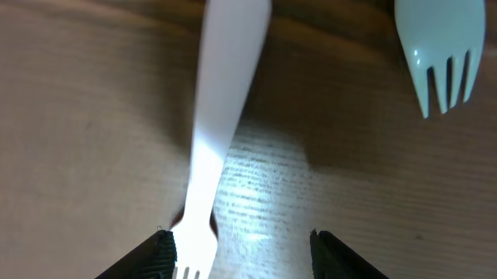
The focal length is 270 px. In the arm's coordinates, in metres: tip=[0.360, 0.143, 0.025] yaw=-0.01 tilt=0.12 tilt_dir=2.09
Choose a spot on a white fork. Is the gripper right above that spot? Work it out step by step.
White fork: at (236, 17)
Where the gripper would land: (242, 193)
Gap right in the image ≈ -0.003 m
Gap up in the image ≈ 0.076 m
Image right, in the arm's axes = (cos(yaw), sin(yaw)) = (cos(-0.01), sin(-0.01)) = (1.000, -0.010)
Image up, in the arm's axes = (-sin(yaw), cos(yaw)) = (0.010, 1.000)
Move = gap right × image right + gap up × image up = -0.003 × (1.000, -0.010) + 0.076 × (0.010, 1.000) = (-0.002, 0.076) m
Goal = tip + move = (0.360, 0.143) + (-0.002, 0.076) = (0.358, 0.219) m
Length of the move = √((-0.002)² + 0.076²) = 0.076 m
Lined up (within 0.02 m)? 0.076 ≥ 0.02, so no
